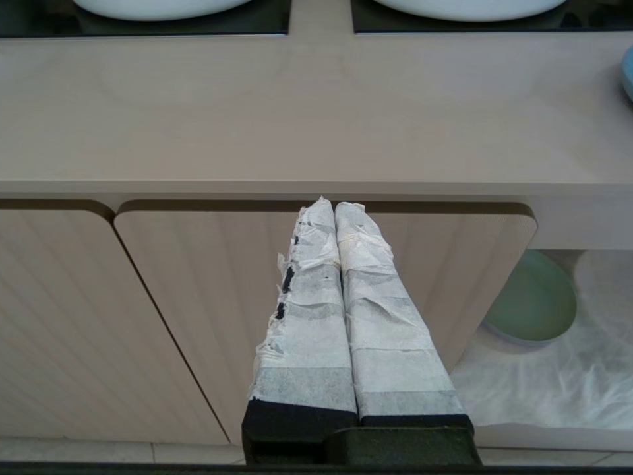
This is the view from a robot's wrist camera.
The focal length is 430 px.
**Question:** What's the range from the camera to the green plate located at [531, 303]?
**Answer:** 789 millimetres

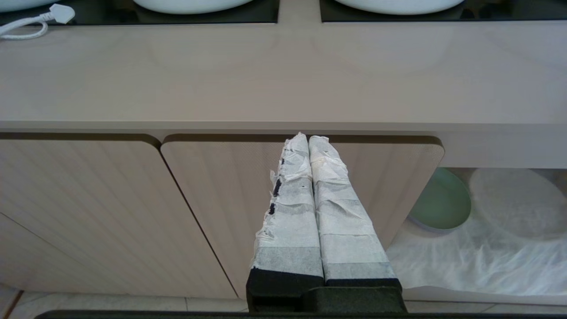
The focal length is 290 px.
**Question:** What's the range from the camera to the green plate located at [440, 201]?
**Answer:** 779 millimetres

